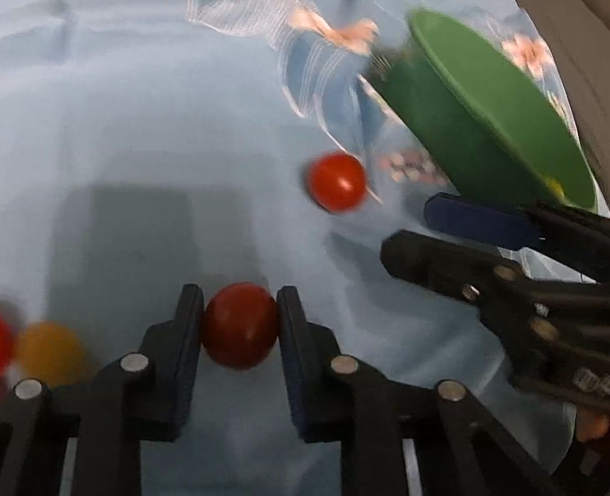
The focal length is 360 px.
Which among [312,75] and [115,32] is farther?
[312,75]

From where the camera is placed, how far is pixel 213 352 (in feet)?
0.352

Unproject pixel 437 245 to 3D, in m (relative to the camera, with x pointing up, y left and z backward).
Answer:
(0.000, -0.048, -0.122)

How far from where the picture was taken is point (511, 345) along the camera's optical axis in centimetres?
8.7

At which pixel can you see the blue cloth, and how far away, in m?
(128, 72), 0.175 m

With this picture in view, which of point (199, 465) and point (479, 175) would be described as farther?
point (479, 175)

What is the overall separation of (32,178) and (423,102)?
0.717ft

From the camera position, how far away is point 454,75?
29.7cm

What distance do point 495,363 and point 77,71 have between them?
281 mm

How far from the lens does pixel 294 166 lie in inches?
7.74

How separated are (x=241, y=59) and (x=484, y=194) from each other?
0.596ft

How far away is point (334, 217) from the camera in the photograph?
190mm

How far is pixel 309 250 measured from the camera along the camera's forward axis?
0.174 metres

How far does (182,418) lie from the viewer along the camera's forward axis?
70mm

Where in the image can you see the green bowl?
(498, 119)

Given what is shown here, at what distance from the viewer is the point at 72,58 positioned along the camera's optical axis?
0.510 feet

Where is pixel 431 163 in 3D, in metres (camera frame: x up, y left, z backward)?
(0.047, -0.075, -0.194)

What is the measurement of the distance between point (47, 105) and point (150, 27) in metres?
0.084

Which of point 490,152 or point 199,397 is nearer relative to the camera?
point 199,397
